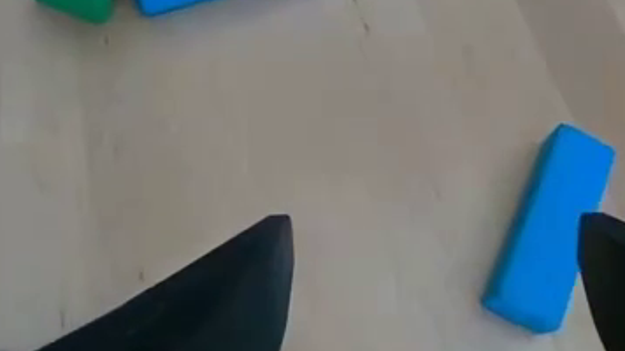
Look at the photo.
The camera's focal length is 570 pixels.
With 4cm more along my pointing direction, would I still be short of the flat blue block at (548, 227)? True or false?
True

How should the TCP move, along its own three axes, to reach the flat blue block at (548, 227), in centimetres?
It's 4.9cm to the right, 3.9cm down and 8.1cm forward in the gripper's frame.

